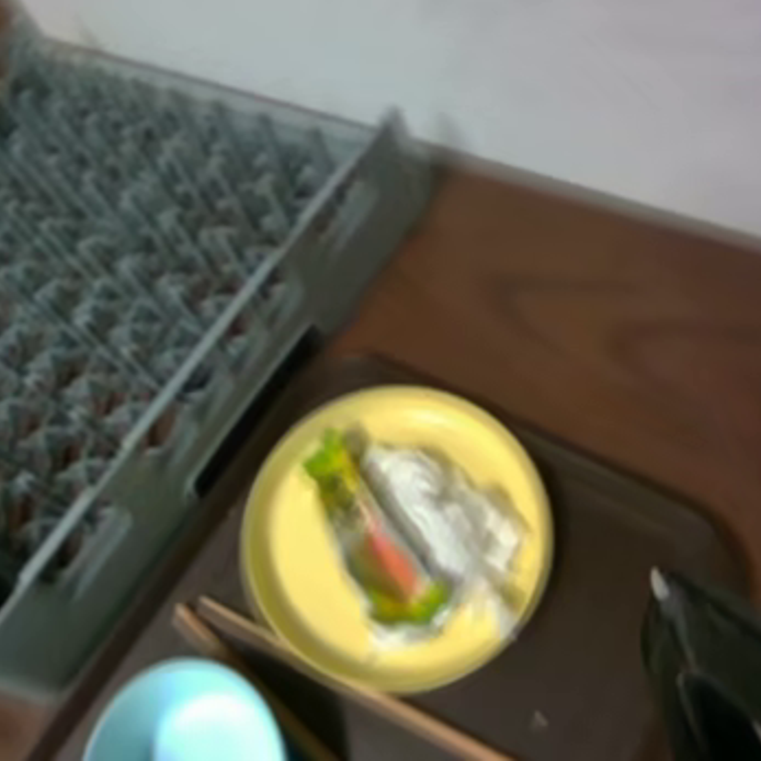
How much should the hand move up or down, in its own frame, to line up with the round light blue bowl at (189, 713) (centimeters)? It's 29.1 cm down in the gripper's frame.
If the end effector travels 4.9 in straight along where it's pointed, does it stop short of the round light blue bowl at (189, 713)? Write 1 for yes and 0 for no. 1
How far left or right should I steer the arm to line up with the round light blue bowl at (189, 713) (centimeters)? Should be 5.7 cm to the left.
